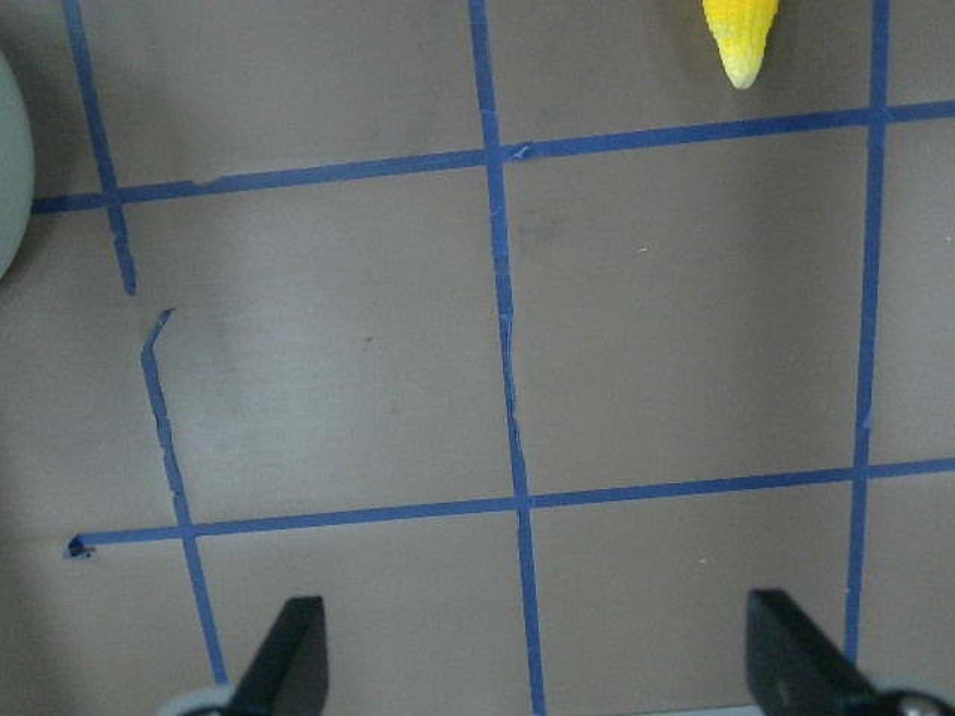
You're trying to reach the corn @ 740,44. Move left or right? Tell me briefly. Right, as far as I can tell.
How far must the end effector move forward until its tips are level with the corn @ 740,44? Roughly is fine. Tell me briefly. 25 centimeters ahead.
In the tool frame, what's the up-or-down component of the offset to the corn @ 740,44 from the tool axis? Roughly is fine. Tell me briefly. Looks like 21 centimeters up.
